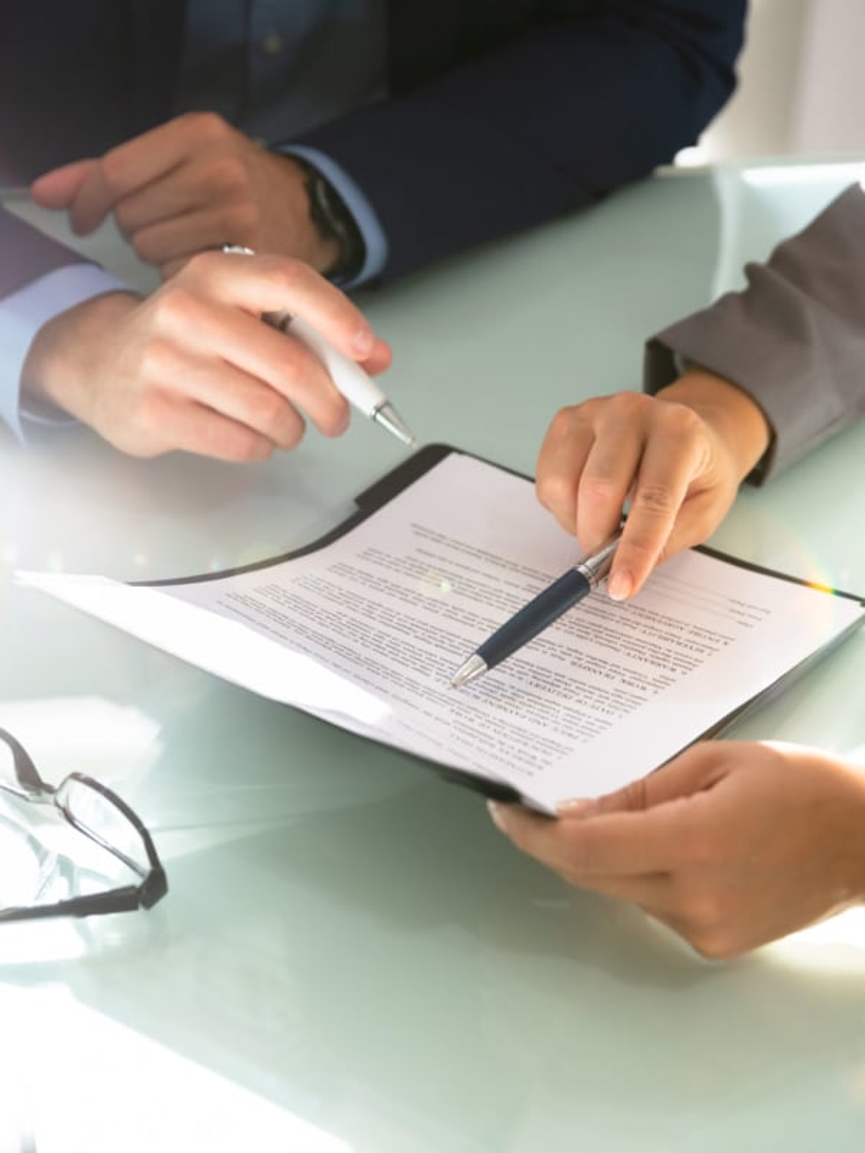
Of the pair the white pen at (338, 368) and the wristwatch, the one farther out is the wristwatch.
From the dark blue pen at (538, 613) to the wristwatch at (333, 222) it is 394 mm.
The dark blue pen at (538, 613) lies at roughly 880 mm from the camera.
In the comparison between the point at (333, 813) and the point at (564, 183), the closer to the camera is the point at (333, 813).
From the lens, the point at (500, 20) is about 1374 mm away.
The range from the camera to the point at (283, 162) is 1200 mm.
